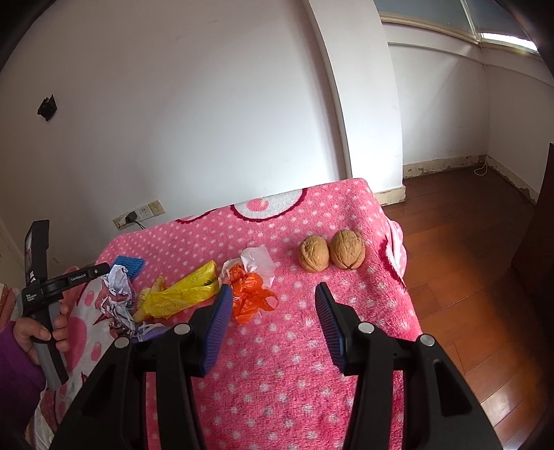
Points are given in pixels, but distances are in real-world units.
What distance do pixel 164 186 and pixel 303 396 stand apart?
1.119m

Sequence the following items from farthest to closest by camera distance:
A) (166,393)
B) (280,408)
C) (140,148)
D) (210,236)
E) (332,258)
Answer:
(140,148), (210,236), (332,258), (280,408), (166,393)

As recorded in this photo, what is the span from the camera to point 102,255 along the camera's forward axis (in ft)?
1.133

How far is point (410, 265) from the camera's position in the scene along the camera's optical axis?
0.712m

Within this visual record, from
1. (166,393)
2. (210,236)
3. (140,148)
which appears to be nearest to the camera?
(166,393)

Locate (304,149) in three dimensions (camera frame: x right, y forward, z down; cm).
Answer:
(13.5, 91.9, -39.1)

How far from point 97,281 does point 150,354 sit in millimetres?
372

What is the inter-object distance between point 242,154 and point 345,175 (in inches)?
20.08

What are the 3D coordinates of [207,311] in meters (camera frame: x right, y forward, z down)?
(-0.032, 0.092, 0.036)

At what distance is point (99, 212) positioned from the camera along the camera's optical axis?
3.424 feet

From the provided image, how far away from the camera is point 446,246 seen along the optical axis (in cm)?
70.4

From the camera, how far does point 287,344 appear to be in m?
0.155

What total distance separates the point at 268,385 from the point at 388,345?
10.9cm

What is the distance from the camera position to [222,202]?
1080 millimetres

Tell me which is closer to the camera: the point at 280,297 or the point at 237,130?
the point at 280,297

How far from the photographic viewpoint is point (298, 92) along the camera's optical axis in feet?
2.454

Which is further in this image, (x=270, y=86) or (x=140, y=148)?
(x=140, y=148)

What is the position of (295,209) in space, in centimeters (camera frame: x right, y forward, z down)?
(2.7, 27.7, -3.4)

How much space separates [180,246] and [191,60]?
33.04 inches

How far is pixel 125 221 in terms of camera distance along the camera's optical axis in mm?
1036

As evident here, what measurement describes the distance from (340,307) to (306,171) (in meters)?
0.966

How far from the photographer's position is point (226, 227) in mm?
298
